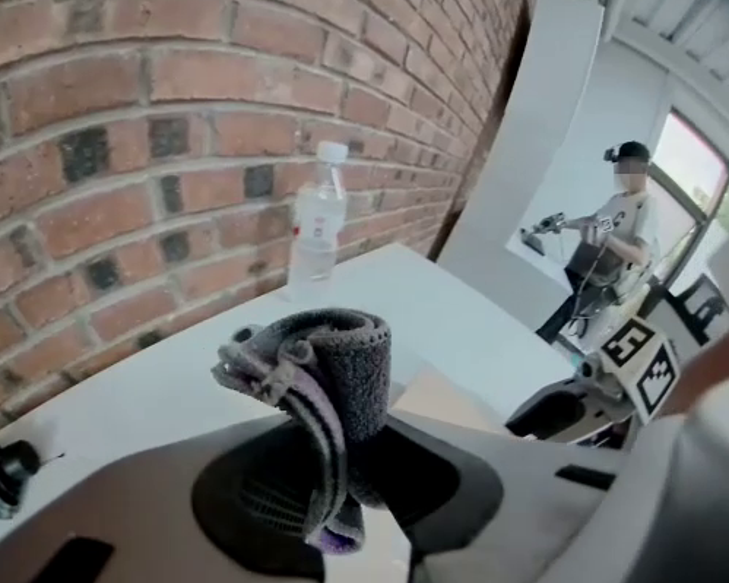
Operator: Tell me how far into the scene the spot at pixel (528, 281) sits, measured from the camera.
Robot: 0.893 metres, roughly.
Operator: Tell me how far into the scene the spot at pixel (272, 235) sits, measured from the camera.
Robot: 0.309 metres, roughly.
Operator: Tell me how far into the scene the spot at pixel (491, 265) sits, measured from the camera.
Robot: 0.969 metres, roughly.
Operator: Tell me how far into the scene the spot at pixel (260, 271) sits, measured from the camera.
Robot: 0.327 metres, roughly.
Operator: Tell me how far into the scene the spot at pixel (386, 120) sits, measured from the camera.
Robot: 0.353 metres, roughly.
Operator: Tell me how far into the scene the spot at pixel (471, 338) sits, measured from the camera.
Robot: 0.394 metres, roughly.
